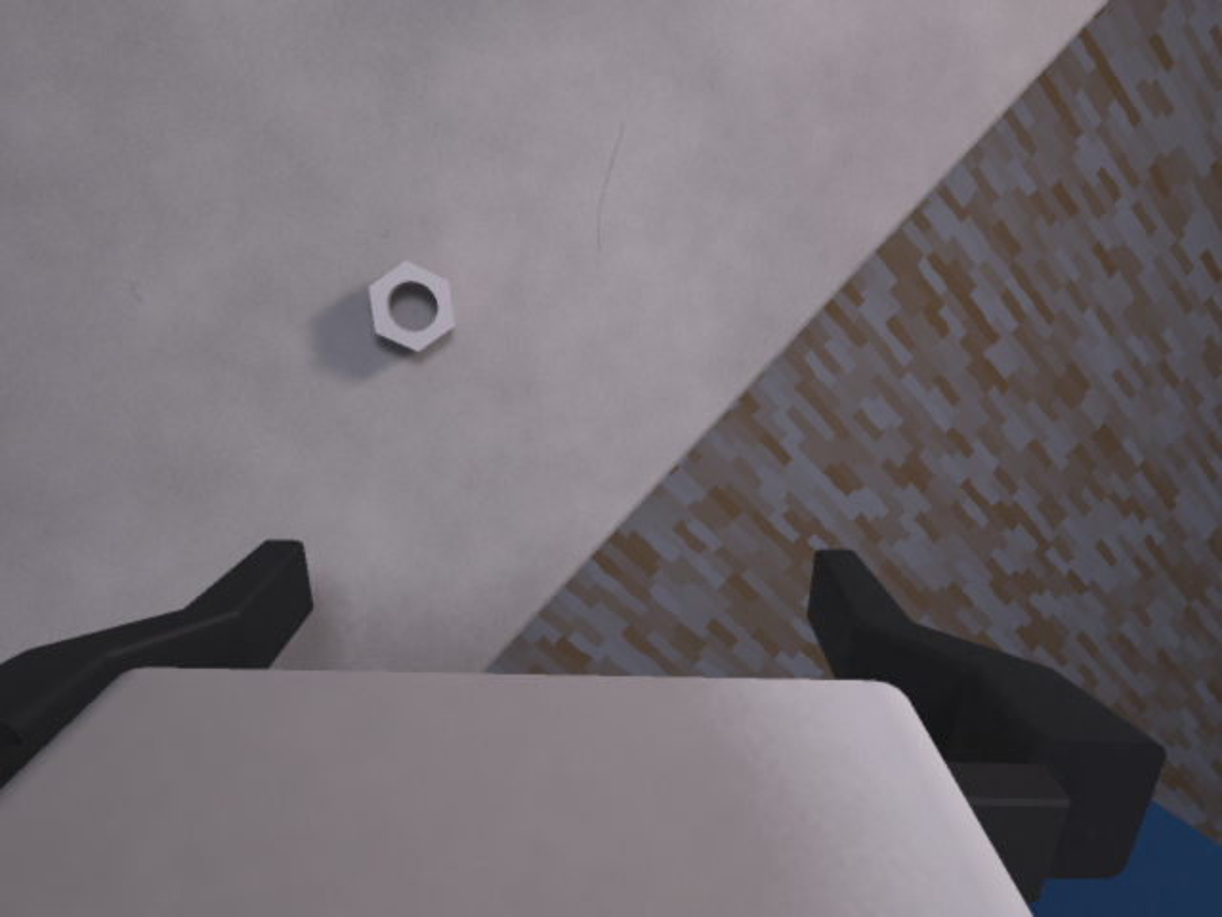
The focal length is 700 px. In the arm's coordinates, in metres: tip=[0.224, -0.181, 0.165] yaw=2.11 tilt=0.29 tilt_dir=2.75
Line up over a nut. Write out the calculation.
Nut: pixel (382, 306)
Spot straight below the gripper: (520, 492)
Error right in the picture ≈ -0.035 m
Error up in the picture ≈ 0.051 m
Picture right, in the arm's axes = (cos(yaw), sin(yaw)) = (cos(2.11), sin(2.11)) = (-0.513, 0.858)
Picture up, in the arm's axes = (-sin(yaw), cos(yaw)) = (-0.858, -0.513)
Move = error right × picture right + error up × picture up = -0.035 × (-0.513, 0.858) + 0.051 × (-0.858, -0.513) = (-0.026, -0.056) m
New position = tip + move = (0.224, -0.181) + (-0.026, -0.056) = (0.198, -0.237) m
Distance to move = √((-0.026)² + (-0.056)²) = 0.062 m
Lined up already (within 0.02 m)? 0.062 ≥ 0.02, so no
